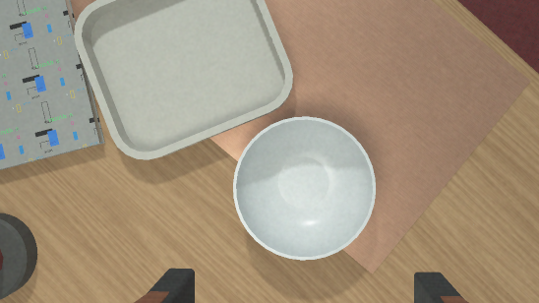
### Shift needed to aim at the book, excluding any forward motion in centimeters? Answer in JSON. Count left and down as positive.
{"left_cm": 29.2, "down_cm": -10.9}

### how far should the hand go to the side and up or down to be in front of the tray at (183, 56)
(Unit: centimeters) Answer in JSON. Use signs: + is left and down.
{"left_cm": 13.0, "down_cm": -12.0}

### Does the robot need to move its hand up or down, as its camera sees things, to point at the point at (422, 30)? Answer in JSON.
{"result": "up"}

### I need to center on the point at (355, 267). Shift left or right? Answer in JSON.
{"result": "right"}

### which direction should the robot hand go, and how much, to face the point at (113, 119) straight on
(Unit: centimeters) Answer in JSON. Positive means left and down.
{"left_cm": 19.7, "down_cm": -5.2}

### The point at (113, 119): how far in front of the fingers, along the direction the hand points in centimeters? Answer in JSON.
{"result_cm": 30.9}

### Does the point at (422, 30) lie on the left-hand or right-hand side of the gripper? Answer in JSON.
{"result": "right"}

